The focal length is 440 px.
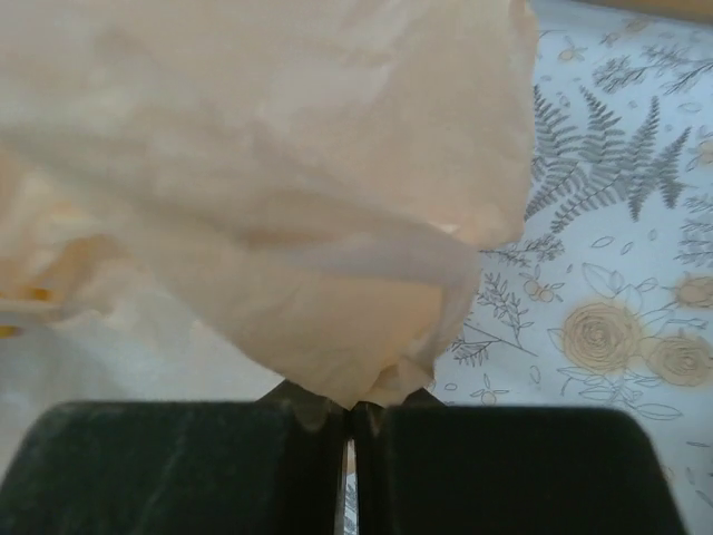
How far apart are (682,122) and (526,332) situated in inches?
6.07

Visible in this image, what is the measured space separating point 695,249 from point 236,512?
29.3cm

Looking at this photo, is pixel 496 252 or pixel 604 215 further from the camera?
pixel 496 252

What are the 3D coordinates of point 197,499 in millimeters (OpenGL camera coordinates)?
(-11, -16, -30)

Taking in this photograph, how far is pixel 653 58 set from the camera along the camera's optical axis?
0.268 metres

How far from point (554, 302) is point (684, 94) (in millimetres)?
145

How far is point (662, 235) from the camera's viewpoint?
251mm

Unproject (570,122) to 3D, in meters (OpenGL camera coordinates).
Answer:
(0.141, 0.099, -0.285)

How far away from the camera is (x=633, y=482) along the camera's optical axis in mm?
31

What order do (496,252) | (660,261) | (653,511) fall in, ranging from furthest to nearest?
(496,252) → (660,261) → (653,511)

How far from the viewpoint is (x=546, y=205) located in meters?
0.284

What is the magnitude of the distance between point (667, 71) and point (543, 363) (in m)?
0.193

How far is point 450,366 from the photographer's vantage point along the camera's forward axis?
0.297 meters

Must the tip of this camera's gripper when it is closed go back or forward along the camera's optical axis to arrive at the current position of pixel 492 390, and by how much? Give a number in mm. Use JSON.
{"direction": "forward", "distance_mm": 132}

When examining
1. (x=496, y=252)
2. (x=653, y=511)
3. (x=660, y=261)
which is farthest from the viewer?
(x=496, y=252)

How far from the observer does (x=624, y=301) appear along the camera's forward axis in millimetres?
255

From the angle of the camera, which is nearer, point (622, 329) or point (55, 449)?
point (55, 449)

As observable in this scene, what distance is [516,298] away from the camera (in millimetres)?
284

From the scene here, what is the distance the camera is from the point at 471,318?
0.295 metres

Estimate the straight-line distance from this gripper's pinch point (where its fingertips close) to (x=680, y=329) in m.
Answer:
0.203

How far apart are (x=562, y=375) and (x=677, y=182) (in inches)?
5.16

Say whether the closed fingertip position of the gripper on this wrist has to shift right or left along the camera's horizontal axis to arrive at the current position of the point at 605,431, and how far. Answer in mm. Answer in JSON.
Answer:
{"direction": "right", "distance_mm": 20}

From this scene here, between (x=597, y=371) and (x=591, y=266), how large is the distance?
0.063 m

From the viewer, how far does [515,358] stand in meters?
0.278

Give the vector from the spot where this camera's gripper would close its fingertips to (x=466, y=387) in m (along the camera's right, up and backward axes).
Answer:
(0.074, -0.057, -0.140)

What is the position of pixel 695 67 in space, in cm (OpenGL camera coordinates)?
(20.1, 12.2, -25.7)

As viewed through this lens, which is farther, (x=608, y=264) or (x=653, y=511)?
(x=608, y=264)
